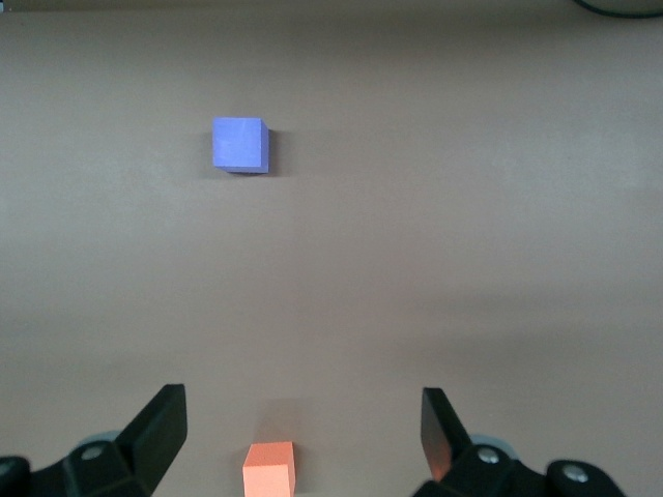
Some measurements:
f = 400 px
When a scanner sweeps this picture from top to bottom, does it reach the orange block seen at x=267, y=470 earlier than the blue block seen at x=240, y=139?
No
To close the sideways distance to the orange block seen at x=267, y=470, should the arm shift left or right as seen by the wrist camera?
Left
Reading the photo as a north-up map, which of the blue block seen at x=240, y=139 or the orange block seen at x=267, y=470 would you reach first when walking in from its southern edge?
The orange block
